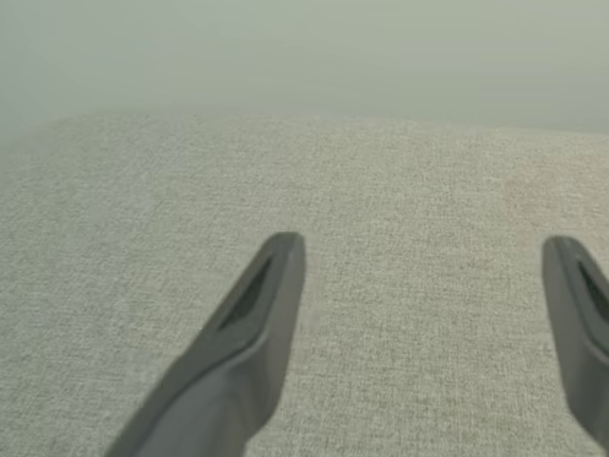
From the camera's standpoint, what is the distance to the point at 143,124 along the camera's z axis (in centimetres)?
49.5

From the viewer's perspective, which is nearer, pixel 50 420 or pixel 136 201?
pixel 50 420

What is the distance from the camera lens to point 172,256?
322 mm

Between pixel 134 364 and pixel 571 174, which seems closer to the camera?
pixel 134 364

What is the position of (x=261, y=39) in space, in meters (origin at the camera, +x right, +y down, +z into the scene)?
(-0.052, -0.244, 0.777)

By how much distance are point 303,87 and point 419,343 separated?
597mm

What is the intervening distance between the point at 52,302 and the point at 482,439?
207 millimetres

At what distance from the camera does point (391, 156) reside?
16.11 inches

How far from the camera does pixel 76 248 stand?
339 mm

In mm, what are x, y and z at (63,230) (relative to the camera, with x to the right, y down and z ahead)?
(-133, 1, 356)

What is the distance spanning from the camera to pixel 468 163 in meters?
0.39

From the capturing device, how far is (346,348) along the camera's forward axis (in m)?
0.26

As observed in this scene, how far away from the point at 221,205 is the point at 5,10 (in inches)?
25.48

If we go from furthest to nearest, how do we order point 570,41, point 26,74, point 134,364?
point 26,74, point 570,41, point 134,364

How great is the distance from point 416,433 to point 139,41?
72.7cm

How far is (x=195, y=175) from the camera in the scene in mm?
397

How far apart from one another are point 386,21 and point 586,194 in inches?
17.64

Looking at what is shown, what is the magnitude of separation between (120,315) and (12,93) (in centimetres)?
74.3

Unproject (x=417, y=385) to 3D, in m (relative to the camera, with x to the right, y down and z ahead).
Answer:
(0.046, 0.064, 0.239)

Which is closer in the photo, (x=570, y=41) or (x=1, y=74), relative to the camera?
(x=570, y=41)

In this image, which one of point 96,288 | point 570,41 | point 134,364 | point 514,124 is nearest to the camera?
point 134,364

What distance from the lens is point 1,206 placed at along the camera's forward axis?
1.278 ft

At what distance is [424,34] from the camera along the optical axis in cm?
72.1
